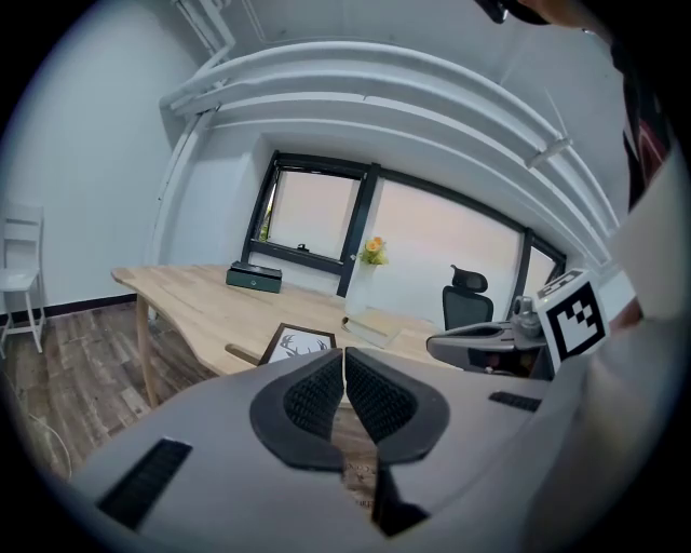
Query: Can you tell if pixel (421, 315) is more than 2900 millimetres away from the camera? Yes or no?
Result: no
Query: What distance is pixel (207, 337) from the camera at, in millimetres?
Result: 266 millimetres
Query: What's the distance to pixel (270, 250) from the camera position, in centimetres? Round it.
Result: 131 centimetres
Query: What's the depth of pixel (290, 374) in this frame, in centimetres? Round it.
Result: 7 centimetres
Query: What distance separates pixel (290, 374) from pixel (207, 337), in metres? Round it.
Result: 0.33 metres
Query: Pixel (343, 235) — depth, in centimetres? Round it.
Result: 140 centimetres
